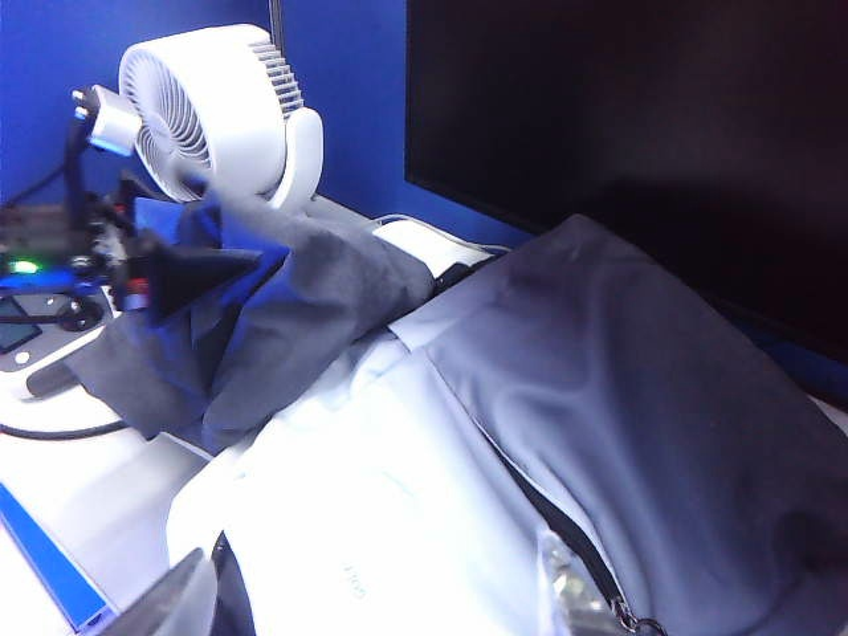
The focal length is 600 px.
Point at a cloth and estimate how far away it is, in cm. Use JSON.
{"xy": [204, 378], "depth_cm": 51.7}
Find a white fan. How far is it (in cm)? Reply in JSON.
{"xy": [216, 98], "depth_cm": 66.2}
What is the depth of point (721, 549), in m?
0.368
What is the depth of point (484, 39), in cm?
53.5
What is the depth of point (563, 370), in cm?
43.1
